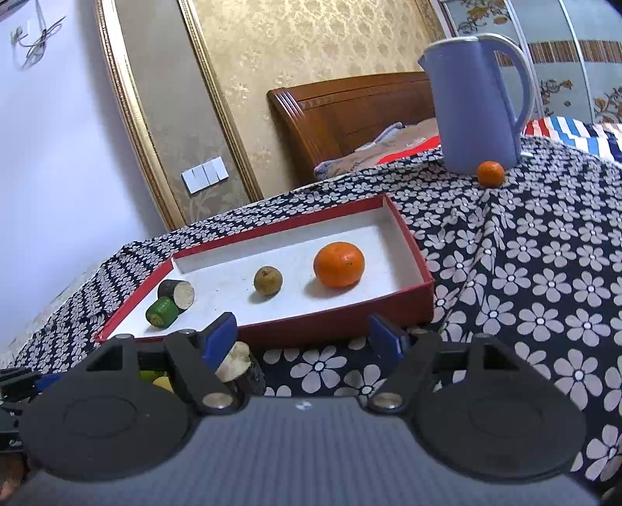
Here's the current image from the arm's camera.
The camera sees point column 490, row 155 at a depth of 38.2 centimetres.
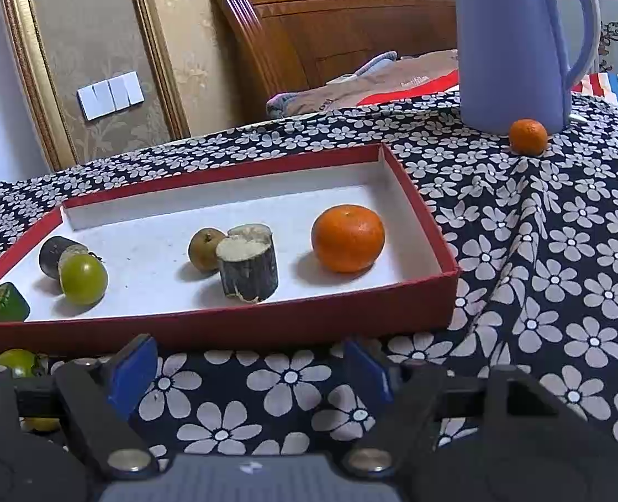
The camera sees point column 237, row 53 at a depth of 123.3 centimetres.
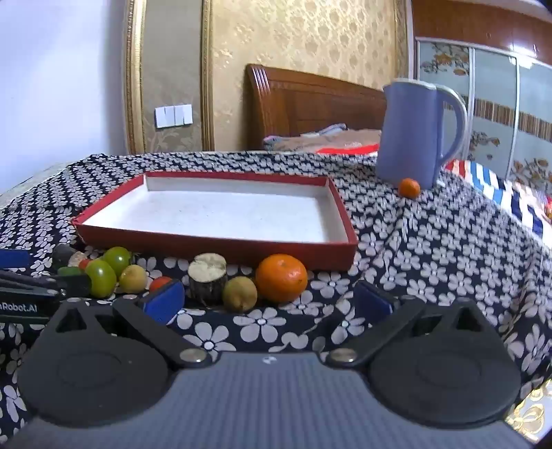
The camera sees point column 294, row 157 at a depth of 61.8 centimetres.
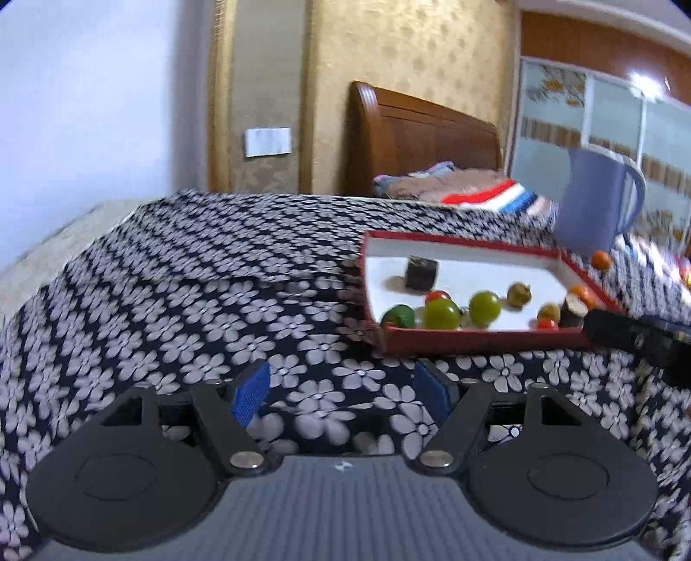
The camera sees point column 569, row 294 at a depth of 30.4 centimetres.
